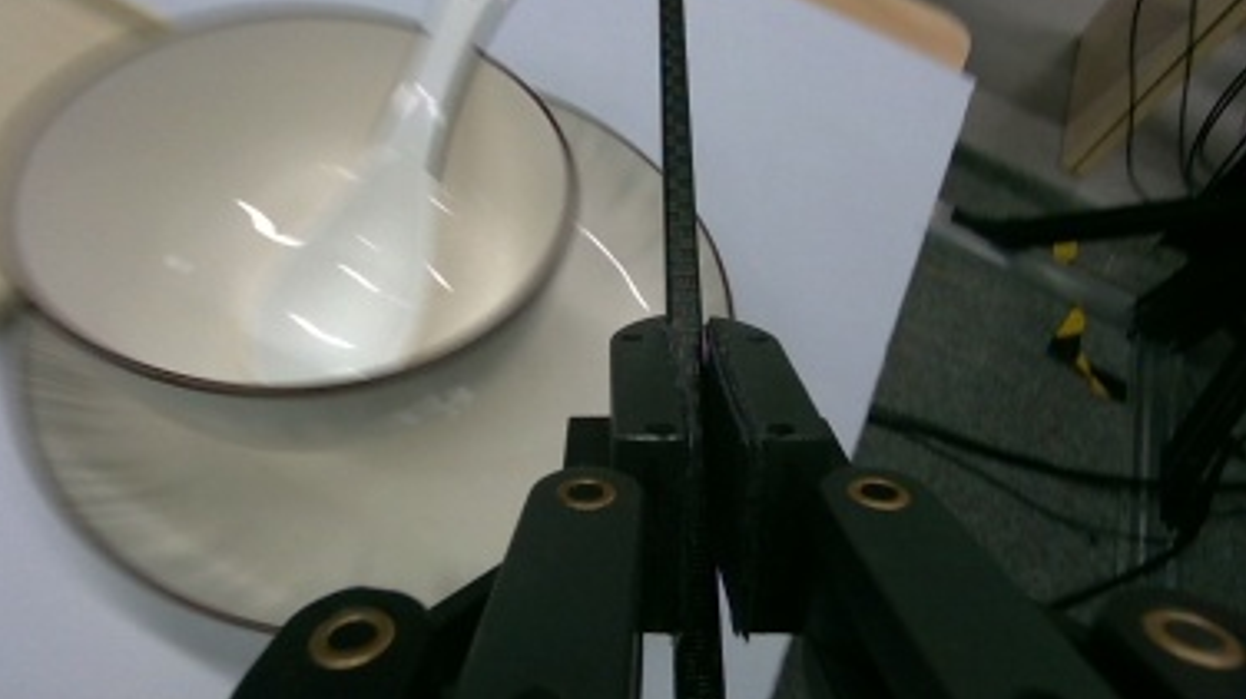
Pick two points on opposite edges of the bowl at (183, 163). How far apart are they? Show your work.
Real size ≈ 11.2 cm
Edges: (8, 200), (574, 200)
Size in pixels = 574 - 8 = 566 px
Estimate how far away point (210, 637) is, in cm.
16.1
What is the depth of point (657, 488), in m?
0.079
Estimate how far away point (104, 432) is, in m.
0.167
